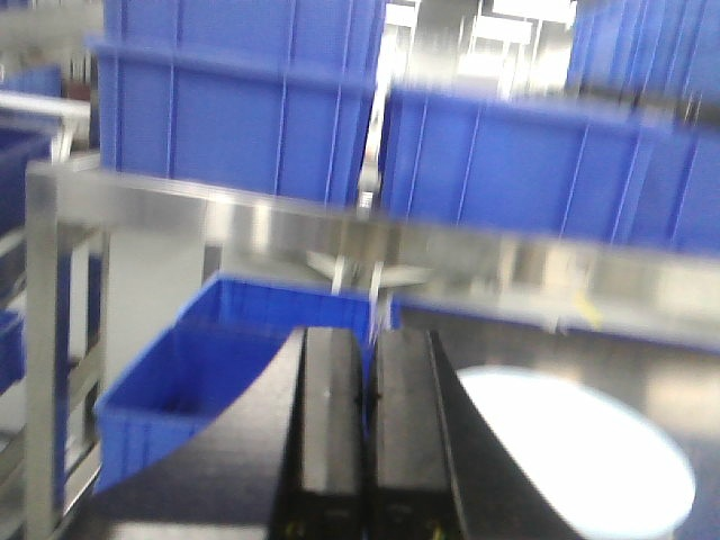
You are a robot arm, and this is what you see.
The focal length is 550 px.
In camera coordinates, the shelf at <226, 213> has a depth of 0.641 m.
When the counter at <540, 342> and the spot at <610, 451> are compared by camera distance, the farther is the counter at <540, 342>.
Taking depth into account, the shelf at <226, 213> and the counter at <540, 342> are 0.429 m apart.
